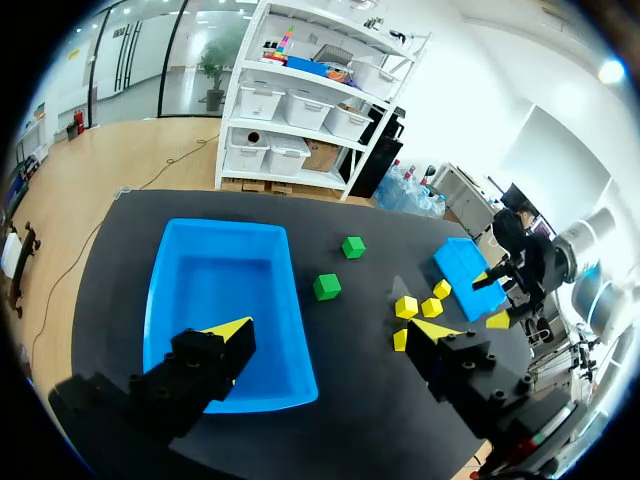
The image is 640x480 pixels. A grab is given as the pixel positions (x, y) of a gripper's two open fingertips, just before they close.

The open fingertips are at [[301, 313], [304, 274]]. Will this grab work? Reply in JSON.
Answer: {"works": false, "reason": "misses"}

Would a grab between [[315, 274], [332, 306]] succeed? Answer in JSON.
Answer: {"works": true}

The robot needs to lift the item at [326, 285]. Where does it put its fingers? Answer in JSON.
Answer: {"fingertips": [[317, 274], [332, 306]]}

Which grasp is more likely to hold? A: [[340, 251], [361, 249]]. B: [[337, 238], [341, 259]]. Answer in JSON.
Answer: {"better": "A", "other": "slips"}

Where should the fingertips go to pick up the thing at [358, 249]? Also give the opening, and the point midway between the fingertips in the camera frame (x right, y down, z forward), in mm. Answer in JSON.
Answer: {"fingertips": [[344, 235], [360, 265]], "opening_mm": 77, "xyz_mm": [44, 11, 419]}

